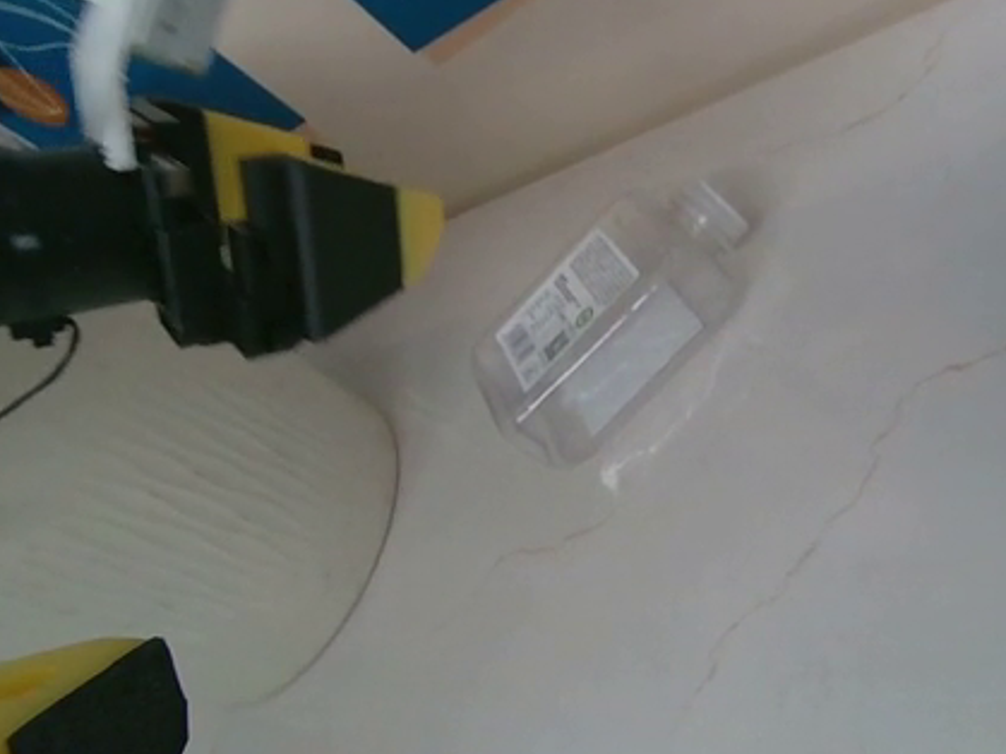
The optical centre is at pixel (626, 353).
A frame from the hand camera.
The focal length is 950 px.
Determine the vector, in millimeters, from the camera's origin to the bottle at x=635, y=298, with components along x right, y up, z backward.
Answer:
(4, 26, -464)
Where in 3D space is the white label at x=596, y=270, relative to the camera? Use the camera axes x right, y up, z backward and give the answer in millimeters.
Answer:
(-16, 43, -495)
